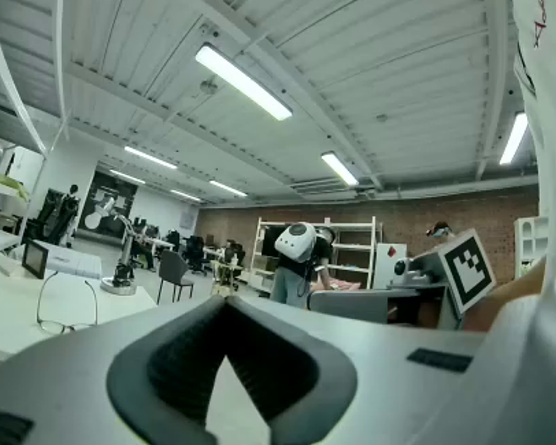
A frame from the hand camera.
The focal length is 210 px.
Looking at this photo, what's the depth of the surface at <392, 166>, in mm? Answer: 3628 millimetres.
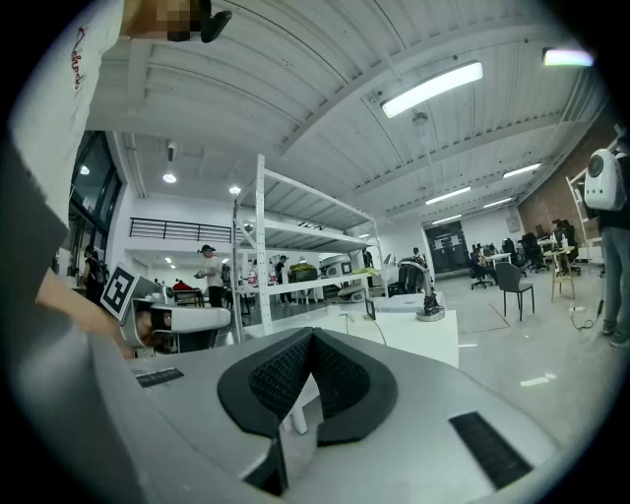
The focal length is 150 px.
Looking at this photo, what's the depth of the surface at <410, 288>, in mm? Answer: 2380 millimetres.
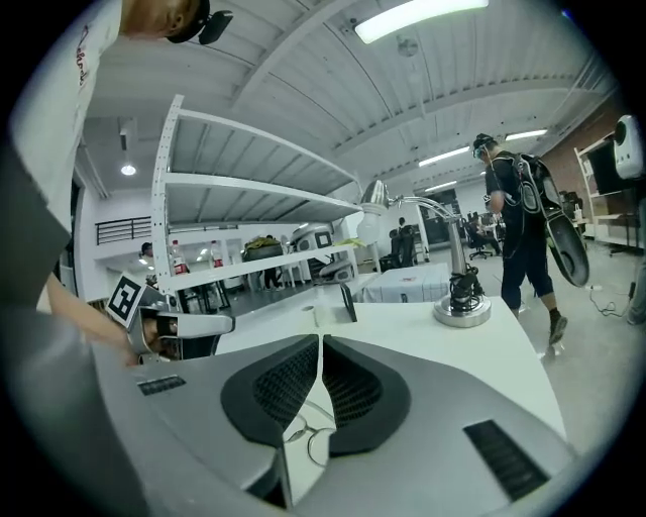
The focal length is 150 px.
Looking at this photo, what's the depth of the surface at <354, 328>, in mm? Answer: 404 millimetres.
